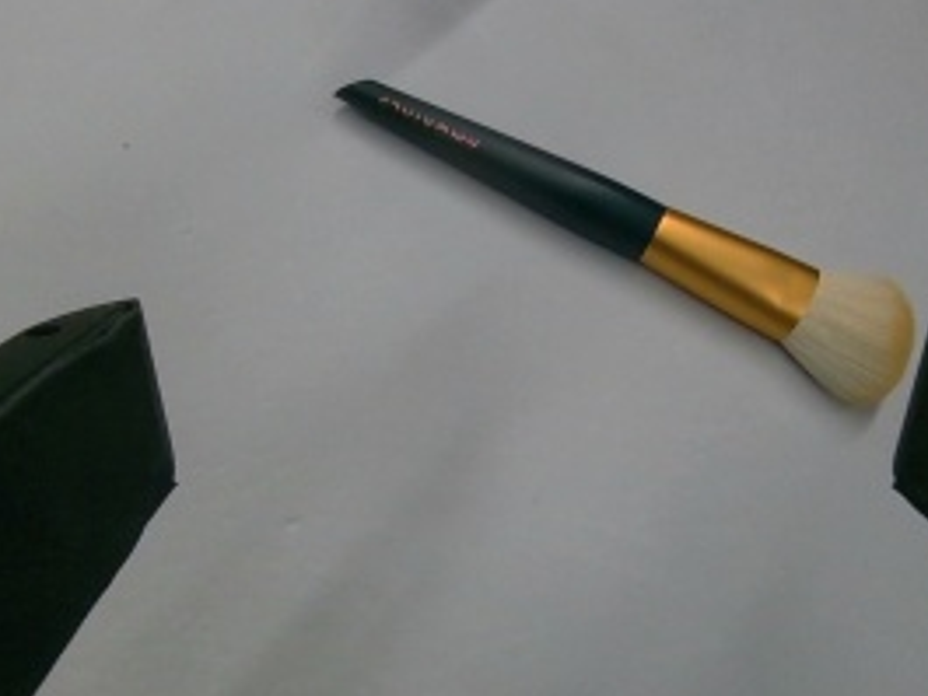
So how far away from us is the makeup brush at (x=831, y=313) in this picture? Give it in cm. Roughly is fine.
It's roughly 20 centimeters from the lens.
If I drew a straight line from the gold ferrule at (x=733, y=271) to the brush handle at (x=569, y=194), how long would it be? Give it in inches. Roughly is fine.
I'd say 2 inches.
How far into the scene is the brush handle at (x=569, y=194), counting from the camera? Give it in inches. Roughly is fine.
Roughly 8 inches from the viewpoint.
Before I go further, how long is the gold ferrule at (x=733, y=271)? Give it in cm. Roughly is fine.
Best guess, 4 centimeters.
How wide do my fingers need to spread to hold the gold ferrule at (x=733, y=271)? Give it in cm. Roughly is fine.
I'd say 2 centimeters.
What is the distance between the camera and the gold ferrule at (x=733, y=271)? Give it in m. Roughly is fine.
0.21 meters.
